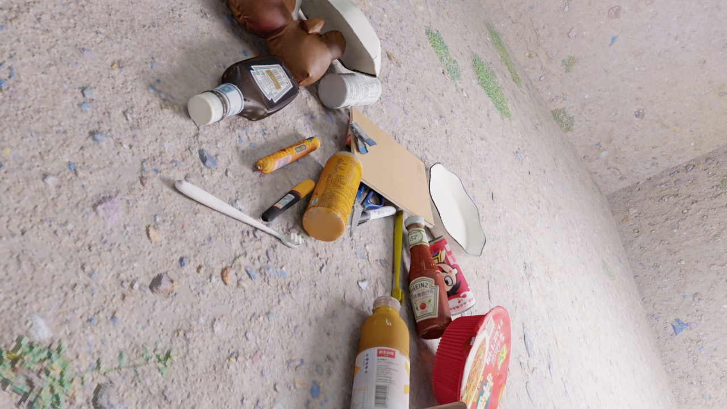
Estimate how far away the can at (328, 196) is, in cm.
73.5
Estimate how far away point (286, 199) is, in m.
0.68
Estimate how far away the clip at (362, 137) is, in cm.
83.7
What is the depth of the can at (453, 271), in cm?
91.4
